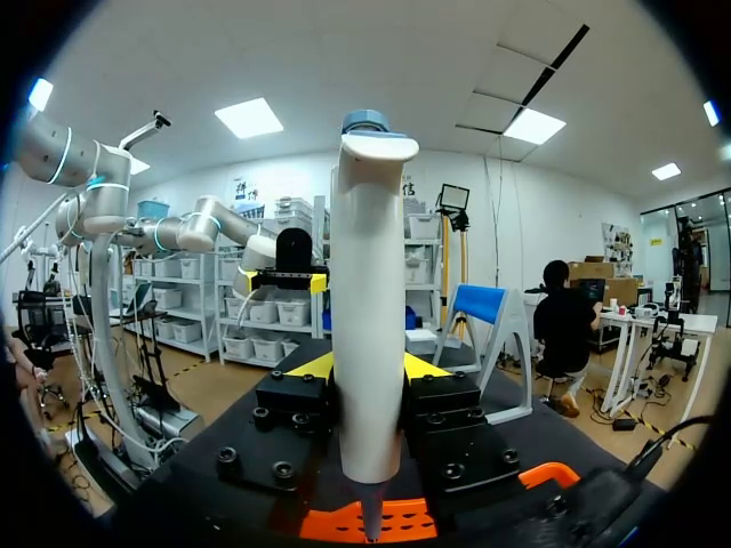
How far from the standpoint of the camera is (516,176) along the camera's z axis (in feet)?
8.93

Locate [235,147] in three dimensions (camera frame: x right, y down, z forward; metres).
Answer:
(-1.733, -1.532, 2.487)

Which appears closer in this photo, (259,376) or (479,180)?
(259,376)

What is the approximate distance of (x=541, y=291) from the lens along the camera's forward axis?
6.503 feet

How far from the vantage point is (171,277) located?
7.576ft

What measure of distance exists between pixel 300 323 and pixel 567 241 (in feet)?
12.11

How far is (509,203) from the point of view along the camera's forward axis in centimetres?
271.1

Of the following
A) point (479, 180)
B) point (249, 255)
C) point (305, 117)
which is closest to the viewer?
point (249, 255)

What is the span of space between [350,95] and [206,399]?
114.77 inches

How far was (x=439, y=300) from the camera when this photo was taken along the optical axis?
2.61 m

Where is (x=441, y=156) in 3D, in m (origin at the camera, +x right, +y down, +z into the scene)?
(0.907, -1.395, 2.754)

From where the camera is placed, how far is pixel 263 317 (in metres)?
2.23

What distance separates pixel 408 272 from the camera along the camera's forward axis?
217.7cm

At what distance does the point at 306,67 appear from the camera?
1.36m

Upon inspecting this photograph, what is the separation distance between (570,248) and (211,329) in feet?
16.37

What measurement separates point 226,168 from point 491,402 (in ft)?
12.49

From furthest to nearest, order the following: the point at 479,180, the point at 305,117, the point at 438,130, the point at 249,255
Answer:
the point at 479,180
the point at 438,130
the point at 305,117
the point at 249,255

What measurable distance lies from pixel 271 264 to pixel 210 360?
103.39 inches

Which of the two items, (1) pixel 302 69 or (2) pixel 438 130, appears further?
(2) pixel 438 130

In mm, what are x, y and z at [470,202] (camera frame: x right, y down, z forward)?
(1228, -787, 2718)

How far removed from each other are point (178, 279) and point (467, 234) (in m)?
3.54

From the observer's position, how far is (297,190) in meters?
2.79
